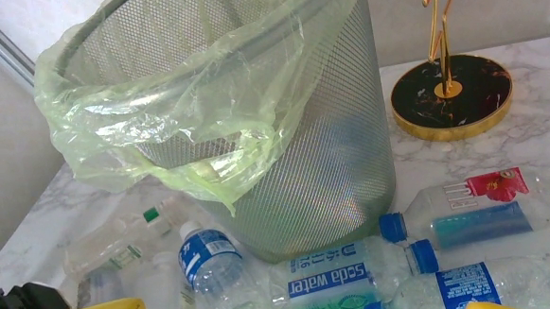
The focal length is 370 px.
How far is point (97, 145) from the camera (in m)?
0.224
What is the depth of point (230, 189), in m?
0.274
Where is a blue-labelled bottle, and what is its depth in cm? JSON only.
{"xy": [509, 201], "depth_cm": 34.2}
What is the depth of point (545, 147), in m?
0.419
